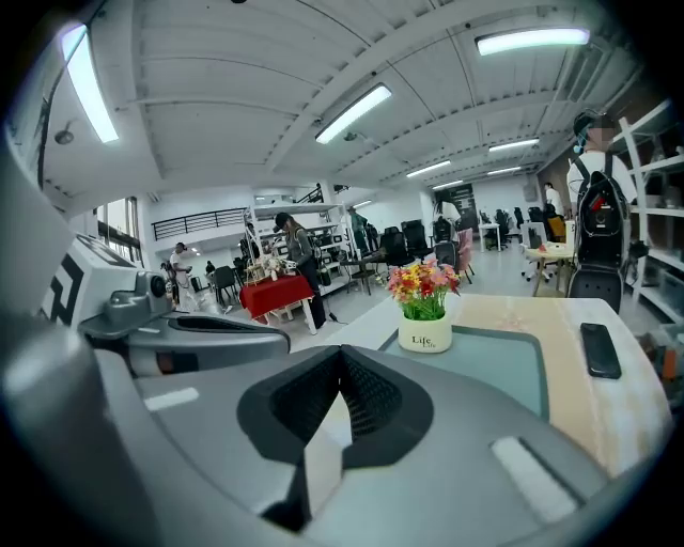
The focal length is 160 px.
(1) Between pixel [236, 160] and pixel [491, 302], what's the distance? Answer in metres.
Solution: 3.70 m
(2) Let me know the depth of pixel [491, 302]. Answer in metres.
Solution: 0.41 m
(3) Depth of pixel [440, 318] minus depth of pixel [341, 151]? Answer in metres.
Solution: -2.63 m
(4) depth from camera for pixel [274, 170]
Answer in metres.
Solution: 2.86 m
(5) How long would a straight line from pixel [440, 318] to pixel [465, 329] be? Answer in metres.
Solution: 0.11 m
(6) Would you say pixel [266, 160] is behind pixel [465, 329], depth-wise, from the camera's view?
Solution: Yes
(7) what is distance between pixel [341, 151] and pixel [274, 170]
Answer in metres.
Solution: 1.45 m
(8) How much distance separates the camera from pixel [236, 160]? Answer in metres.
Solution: 2.29 m
